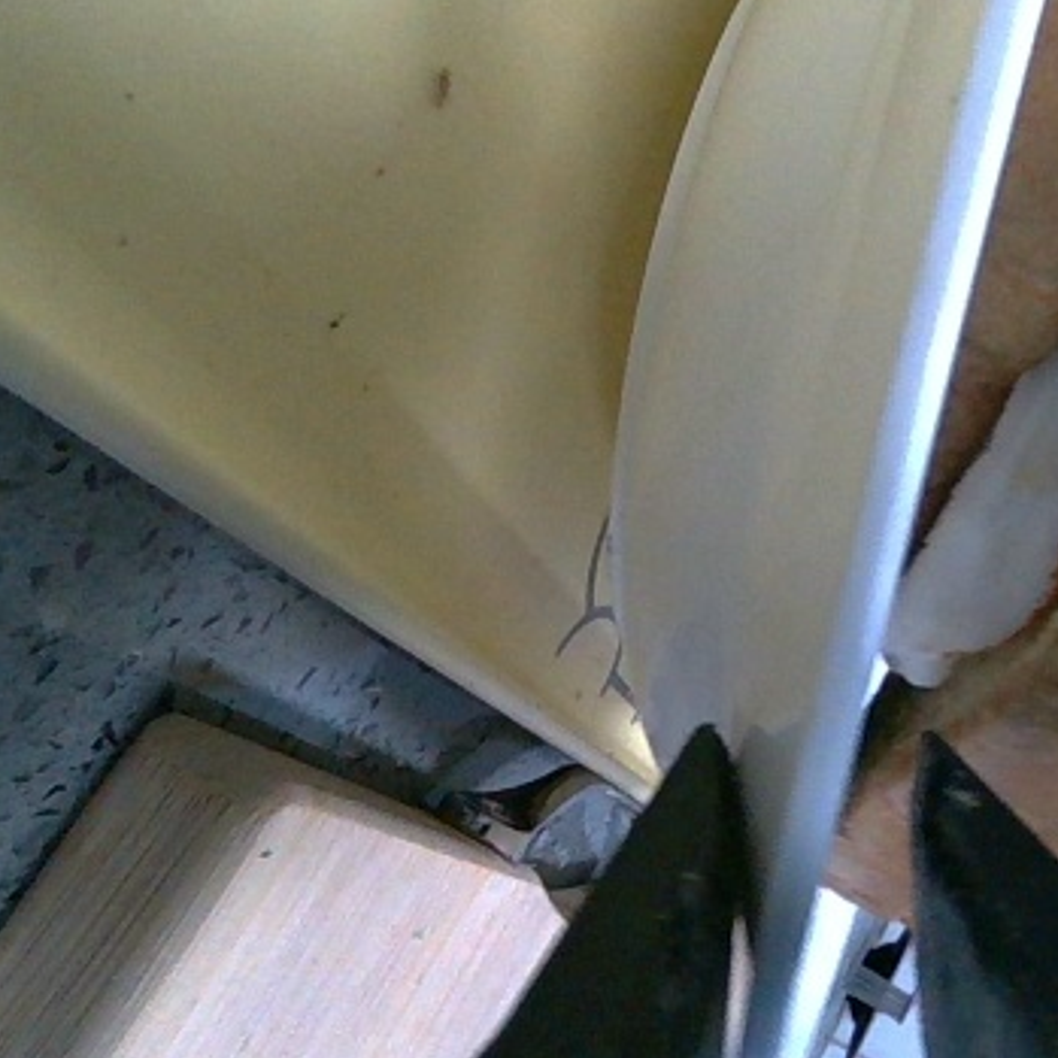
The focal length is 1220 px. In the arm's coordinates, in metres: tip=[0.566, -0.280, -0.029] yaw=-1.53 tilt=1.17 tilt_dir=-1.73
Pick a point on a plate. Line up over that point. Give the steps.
Plate: pixel (853, 268)
Spot straight below the gripper: (280, 577)
Offset right in the image ≈ 0.004 m
Offset up in the image ≈ 0.044 m
Image right, in the arm's axes = (cos(yaw), sin(yaw)) = (cos(-1.53), sin(-1.53)) = (0.041, -0.999)
Image up, in the arm's axes = (-sin(yaw), cos(yaw)) = (0.999, 0.041)
Move = offset right × image right + offset up × image up = 0.004 × (0.041, -0.999) + 0.044 × (0.999, 0.041) = (0.044, -0.002) m
New position = tip + move = (0.566, -0.280) + (0.044, -0.002) = (0.610, -0.282) m
Distance to move = √(0.044² + (-0.002)²) = 0.044 m
Already lined up (within 0.02 m)? 0.044 ≥ 0.02, so no
